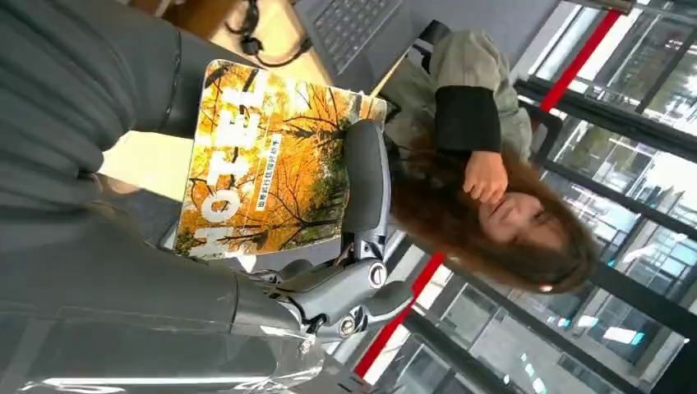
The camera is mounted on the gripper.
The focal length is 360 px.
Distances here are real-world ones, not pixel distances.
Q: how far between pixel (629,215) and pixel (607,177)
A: 0.36 m
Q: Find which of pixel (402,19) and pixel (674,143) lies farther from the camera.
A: Pixel (674,143)
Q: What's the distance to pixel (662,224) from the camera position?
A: 2.83 m
